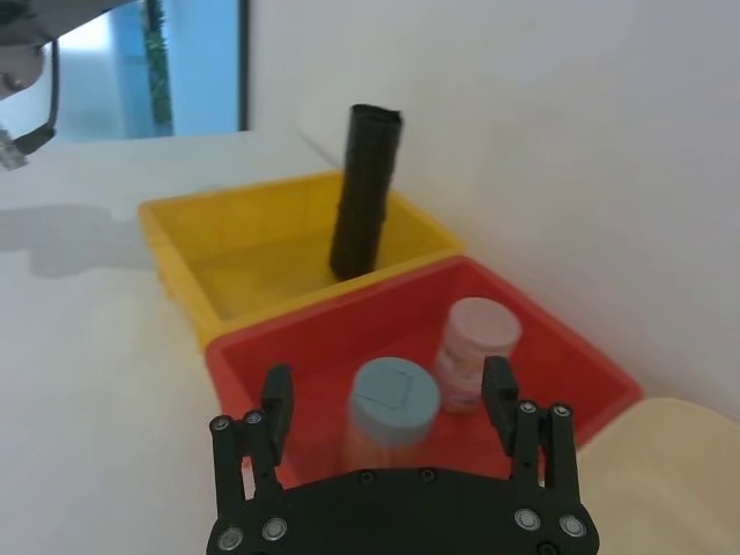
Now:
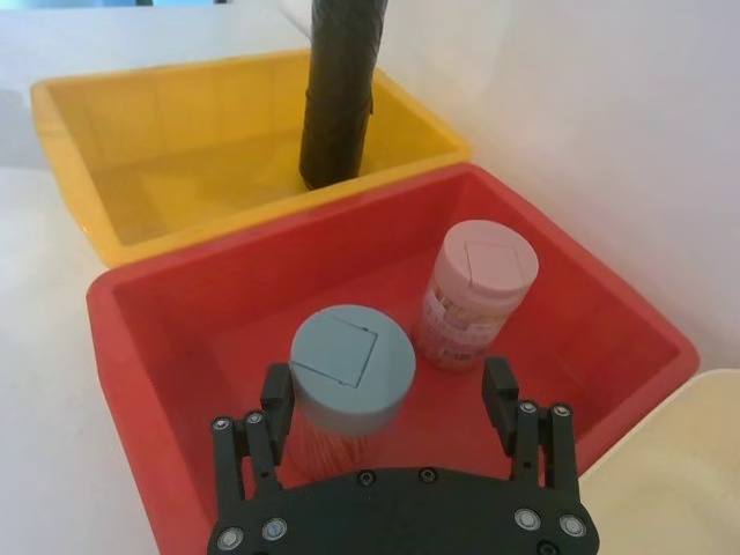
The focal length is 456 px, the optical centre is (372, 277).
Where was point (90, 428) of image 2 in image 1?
[188, 463]
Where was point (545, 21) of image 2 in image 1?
[511, 154]
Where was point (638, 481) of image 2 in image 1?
[613, 496]
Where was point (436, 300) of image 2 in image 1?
[446, 357]
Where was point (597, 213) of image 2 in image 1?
[563, 290]
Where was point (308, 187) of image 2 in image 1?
[338, 278]
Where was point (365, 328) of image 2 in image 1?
[403, 372]
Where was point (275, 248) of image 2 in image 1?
[326, 321]
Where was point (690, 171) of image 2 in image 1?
[623, 258]
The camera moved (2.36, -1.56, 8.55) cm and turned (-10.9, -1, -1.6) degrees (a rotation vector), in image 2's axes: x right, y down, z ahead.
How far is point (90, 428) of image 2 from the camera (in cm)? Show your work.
Same point in image 1: (188, 463)
Lens distortion: small
Without the rotation = (188, 463) rotated by (10.9, 1, 1.6) degrees = (203, 363)
Shift in x = 203 - 90 = 113 px
Pixels from centre = 203 - 372 = -169 px
Depth = (focal length · move right - pixels from centre · move ahead) / shift = (456 · 2.36 - (-169) · 8.55) / 113 = (1076.16 - (-1444.95)) / 113 = 2521.11 / 113 = 22.3 cm
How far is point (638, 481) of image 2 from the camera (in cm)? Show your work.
Same point in image 1: (613, 496)
Lens distortion: small
Without the rotation = (613, 496) rotated by (10.9, 1, 1.6) degrees = (601, 405)
Shift in y = 405 - 481 = -76 px
Pixels from centre = 405 - 277 = 128 px
Depth = (focal length · move down - pixels from centre · move ahead) / shift = (456 · (-1.56) - 128 · 8.55) / (-76) = (-711.36 - 1094.4) / (-76) = -1805.76 / (-76) = 23.8 cm
